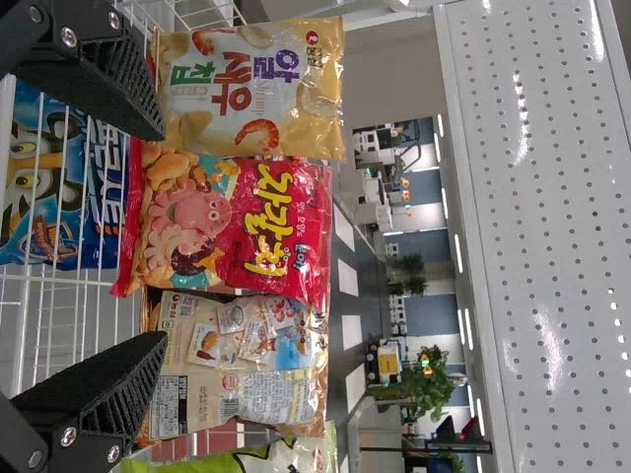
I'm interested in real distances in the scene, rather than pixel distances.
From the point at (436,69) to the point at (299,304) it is 195 centimetres.
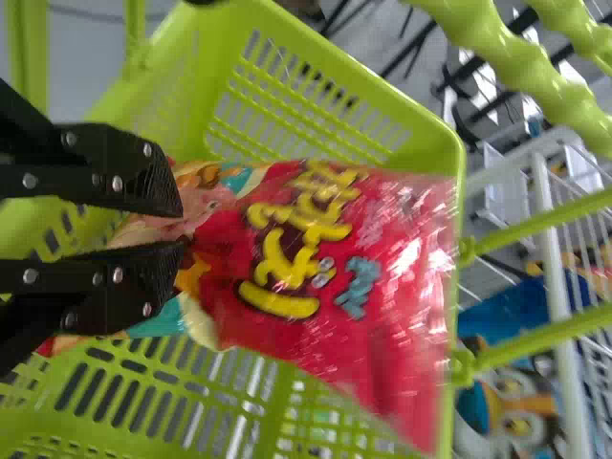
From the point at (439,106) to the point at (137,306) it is 240 centimetres.
